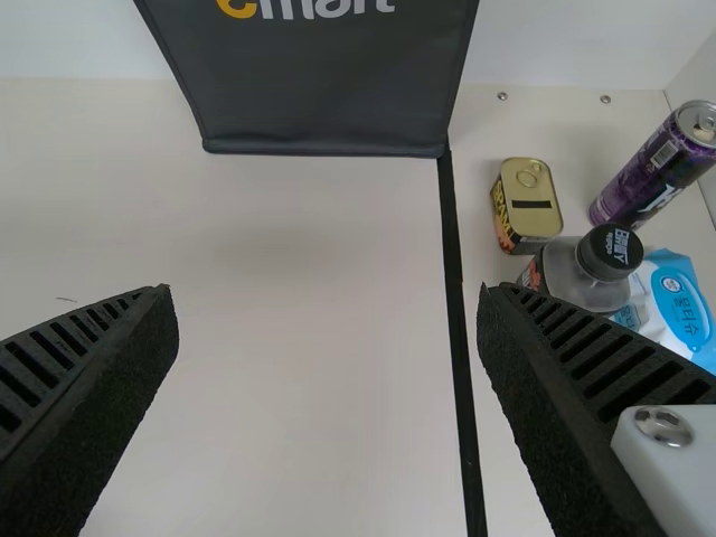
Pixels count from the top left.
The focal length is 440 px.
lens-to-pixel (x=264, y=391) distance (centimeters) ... 42.3
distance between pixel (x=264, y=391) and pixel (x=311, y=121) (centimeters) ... 30.0
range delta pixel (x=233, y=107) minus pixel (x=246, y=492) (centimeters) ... 10.0
